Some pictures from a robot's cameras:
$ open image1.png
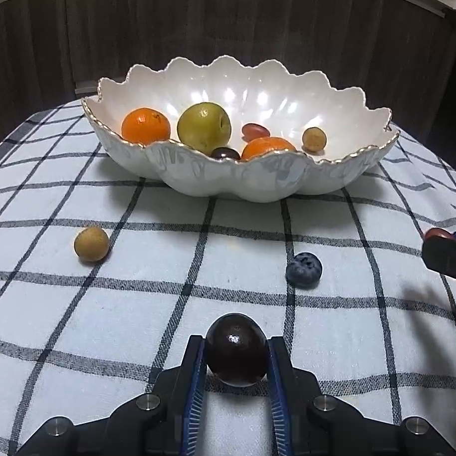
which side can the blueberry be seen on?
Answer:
Right.
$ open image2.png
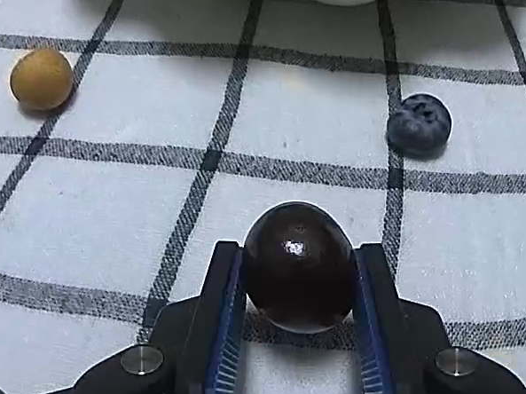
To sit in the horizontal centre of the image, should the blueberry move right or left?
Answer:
Left.
